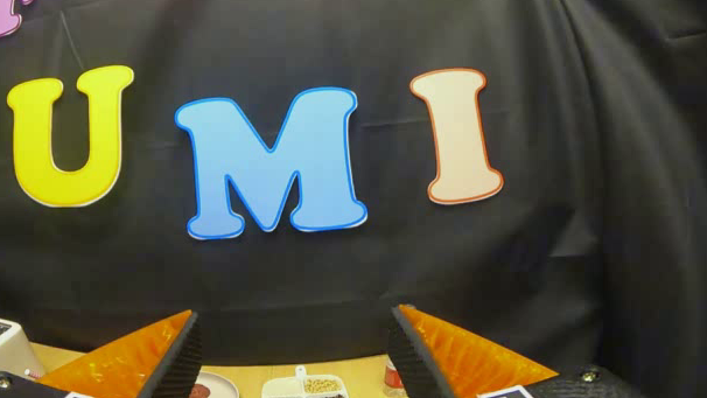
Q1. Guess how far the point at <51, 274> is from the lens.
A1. approximately 60.7 cm

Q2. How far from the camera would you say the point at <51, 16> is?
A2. approximately 49.7 cm

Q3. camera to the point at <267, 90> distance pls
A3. approximately 62.0 cm

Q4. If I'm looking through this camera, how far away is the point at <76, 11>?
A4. approximately 50.9 cm

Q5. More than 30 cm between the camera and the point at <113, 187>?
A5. yes

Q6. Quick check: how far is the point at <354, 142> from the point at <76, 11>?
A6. approximately 65.3 cm

